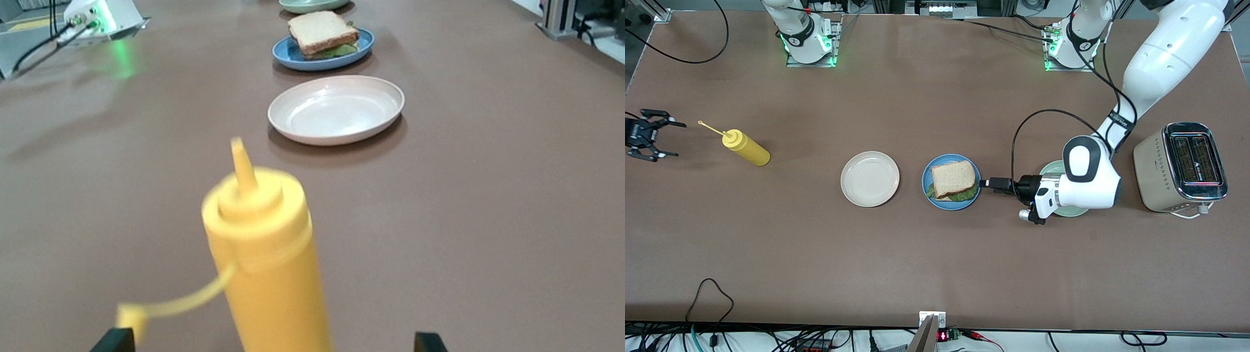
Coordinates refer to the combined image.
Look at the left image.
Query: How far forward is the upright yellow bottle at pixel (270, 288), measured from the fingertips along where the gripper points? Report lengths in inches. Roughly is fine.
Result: 4 in
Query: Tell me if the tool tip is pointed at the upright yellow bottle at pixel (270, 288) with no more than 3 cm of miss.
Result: yes
